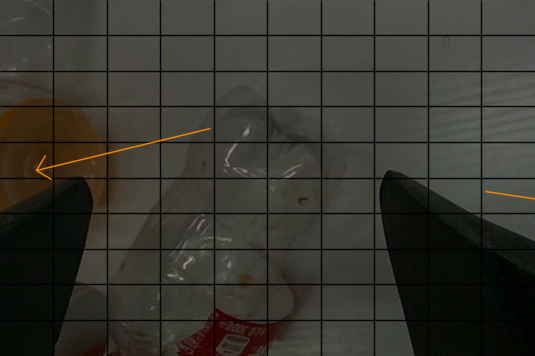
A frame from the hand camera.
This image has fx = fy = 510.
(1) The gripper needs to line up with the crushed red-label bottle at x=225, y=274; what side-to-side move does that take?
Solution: 0.5 cm left
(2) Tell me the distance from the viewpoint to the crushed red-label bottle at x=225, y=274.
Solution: approx. 19.0 cm
